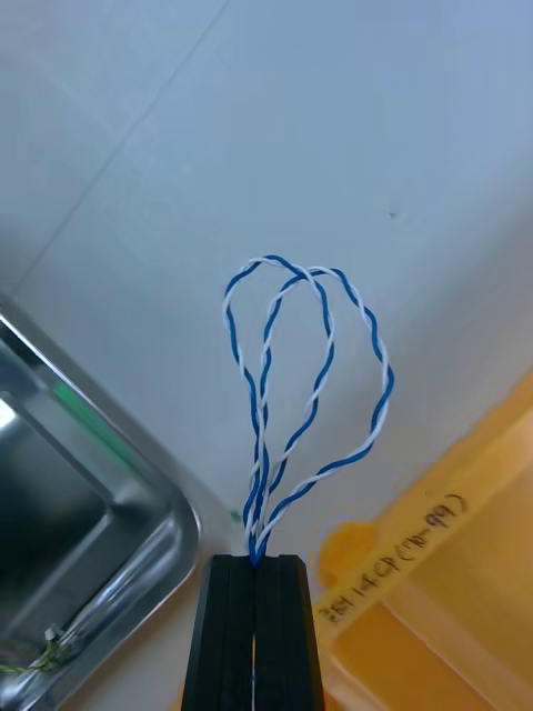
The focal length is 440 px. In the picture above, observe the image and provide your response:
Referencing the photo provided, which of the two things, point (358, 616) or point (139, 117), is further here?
point (139, 117)

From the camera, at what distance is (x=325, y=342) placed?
0.24m

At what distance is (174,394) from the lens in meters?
0.26

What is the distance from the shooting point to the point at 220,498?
10.29 inches

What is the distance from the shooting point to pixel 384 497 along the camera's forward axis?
245 millimetres

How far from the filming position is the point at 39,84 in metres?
0.26

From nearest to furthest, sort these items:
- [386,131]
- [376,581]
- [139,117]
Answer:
[376,581] < [386,131] < [139,117]

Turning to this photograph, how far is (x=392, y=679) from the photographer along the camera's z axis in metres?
0.20

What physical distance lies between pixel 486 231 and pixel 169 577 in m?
0.25

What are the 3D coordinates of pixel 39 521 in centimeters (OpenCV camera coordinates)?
(-14.1, 10.8, 28.2)

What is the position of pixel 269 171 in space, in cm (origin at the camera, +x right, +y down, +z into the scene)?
(0.7, -10.0, 23.8)

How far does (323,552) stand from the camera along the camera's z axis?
252 millimetres

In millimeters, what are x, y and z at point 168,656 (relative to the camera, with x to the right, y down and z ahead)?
(-57, 193, 278)

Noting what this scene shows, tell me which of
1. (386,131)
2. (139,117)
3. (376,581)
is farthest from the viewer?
(139,117)

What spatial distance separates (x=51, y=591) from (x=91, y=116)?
0.30 metres

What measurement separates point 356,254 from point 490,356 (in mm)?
88

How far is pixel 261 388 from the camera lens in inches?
9.80

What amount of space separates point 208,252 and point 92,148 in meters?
0.09

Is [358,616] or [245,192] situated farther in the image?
[245,192]

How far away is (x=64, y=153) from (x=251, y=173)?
0.11 meters

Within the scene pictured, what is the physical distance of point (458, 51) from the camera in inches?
8.54

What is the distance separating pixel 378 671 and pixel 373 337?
16.0cm
